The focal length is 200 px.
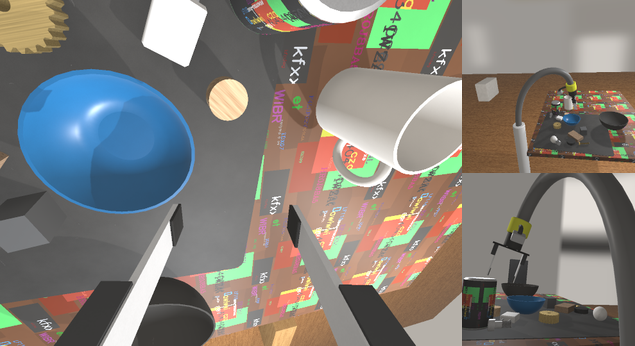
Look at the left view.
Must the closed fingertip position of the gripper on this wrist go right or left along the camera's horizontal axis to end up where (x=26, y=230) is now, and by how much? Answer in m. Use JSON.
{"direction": "left", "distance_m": 0.202}

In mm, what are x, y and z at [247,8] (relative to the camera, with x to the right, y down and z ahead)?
(12, -118, 146)

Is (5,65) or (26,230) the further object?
(26,230)

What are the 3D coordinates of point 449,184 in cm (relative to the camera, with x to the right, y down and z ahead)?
(41.8, 2.3, 38.8)

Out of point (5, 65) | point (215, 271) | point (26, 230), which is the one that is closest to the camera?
point (5, 65)

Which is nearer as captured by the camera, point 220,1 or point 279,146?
point 220,1

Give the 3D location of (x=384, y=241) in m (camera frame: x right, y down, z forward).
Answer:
(0.335, 0.151, 0.445)

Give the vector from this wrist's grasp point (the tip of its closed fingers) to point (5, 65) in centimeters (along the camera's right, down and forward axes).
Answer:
(-18.4, -12.0, 0.5)

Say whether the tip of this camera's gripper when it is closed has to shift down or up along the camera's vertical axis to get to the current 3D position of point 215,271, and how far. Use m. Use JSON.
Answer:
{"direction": "down", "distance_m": 0.143}

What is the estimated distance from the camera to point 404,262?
0.525 m

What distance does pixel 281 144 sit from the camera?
0.852ft

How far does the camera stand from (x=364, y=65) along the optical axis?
0.230 meters

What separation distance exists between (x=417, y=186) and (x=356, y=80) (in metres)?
0.297

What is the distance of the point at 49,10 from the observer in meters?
0.137

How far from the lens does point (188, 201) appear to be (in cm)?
27.2

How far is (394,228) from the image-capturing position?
42.7cm

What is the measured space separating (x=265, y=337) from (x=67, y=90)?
2.736 m

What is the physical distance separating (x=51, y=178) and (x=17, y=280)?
0.727 ft

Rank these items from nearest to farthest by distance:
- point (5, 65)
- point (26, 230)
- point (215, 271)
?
point (5, 65) → point (26, 230) → point (215, 271)

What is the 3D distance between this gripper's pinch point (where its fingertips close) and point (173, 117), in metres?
0.105

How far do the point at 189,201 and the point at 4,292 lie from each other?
0.946ft

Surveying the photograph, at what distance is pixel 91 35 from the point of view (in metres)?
0.165

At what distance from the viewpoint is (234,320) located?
479 millimetres

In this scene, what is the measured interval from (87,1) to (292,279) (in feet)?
1.718

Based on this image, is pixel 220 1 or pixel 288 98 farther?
pixel 288 98

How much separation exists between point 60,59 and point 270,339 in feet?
8.264

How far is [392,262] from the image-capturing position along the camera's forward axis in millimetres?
507
